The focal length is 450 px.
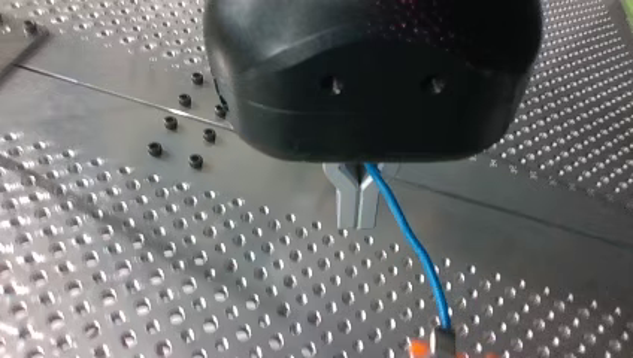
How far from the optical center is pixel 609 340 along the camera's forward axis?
329mm

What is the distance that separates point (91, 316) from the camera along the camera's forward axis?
0.833 feet

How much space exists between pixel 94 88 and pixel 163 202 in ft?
0.412

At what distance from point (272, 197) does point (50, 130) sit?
16.5 centimetres

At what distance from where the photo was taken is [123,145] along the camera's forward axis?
33.3cm

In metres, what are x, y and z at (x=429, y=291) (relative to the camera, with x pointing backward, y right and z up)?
(-0.318, 0.076, -0.072)

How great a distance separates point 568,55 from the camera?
1.975 feet

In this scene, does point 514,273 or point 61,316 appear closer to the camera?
point 61,316

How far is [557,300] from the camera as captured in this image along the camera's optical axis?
34.1 cm

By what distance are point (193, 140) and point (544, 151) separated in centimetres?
33.7

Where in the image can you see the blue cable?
(412, 240)

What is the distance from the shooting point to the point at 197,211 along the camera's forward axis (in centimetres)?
31.3

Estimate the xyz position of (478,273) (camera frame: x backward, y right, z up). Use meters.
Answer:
(-0.338, 0.118, -0.063)

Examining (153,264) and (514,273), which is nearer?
(153,264)

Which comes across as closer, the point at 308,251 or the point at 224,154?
the point at 308,251

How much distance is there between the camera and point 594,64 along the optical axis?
0.605 metres

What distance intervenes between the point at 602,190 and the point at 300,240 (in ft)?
1.019

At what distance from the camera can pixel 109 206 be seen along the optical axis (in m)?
0.299
